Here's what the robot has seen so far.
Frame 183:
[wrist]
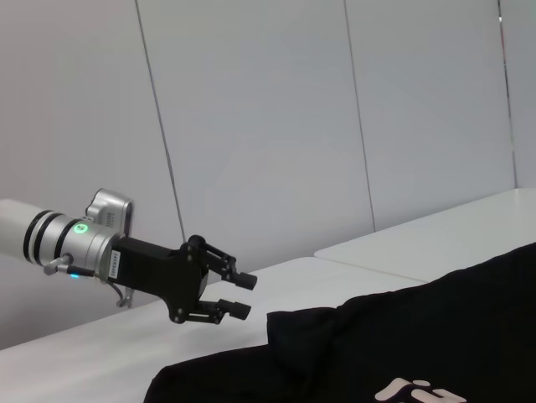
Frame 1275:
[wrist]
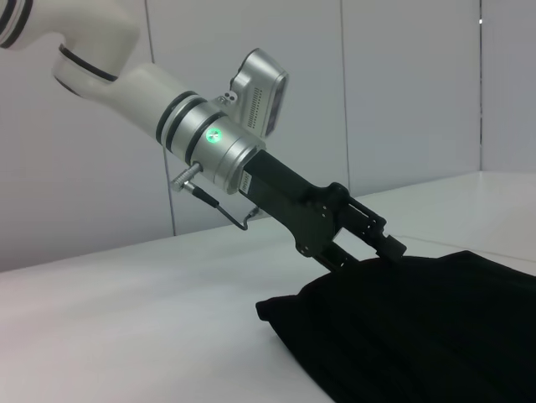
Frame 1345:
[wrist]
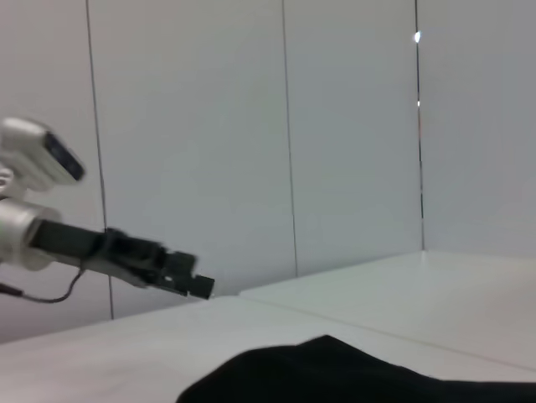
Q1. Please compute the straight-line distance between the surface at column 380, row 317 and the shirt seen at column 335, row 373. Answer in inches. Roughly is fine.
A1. It comes to 9 inches.

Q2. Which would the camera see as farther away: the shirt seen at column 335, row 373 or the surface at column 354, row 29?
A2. Looks like the surface at column 354, row 29.

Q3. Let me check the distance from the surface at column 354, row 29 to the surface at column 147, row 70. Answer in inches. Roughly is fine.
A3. ~20 inches

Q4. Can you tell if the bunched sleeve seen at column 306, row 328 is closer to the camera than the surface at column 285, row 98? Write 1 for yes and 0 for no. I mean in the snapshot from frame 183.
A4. 1

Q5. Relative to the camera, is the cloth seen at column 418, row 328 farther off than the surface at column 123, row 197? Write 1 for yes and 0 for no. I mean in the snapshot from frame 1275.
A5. 0

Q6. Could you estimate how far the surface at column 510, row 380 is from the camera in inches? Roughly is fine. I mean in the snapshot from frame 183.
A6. The depth is 16 inches.

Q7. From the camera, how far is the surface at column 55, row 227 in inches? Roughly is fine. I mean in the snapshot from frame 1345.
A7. Close to 20 inches.

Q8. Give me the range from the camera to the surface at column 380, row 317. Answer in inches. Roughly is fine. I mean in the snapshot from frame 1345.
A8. 29 inches or so.

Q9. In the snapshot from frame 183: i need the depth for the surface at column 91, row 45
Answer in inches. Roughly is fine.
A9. 32 inches from the camera.

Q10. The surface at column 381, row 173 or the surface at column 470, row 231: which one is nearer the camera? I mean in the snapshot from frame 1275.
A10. The surface at column 470, row 231 is nearer.

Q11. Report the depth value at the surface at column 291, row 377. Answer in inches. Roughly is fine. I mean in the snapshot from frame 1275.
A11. Depth: 14 inches.

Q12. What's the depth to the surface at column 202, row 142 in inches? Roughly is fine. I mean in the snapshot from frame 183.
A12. The depth is 35 inches.

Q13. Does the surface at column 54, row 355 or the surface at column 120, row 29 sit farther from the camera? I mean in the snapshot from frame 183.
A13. The surface at column 120, row 29 is further away.

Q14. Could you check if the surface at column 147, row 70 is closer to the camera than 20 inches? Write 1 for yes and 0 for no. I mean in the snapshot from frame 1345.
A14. 0

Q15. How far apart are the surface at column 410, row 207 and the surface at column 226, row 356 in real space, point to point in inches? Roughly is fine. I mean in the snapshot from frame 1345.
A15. Around 32 inches, point to point.

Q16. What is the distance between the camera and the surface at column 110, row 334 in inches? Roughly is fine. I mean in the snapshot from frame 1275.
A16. Estimated at 19 inches.

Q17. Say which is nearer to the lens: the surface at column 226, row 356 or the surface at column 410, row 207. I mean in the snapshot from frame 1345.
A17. Closer: the surface at column 226, row 356

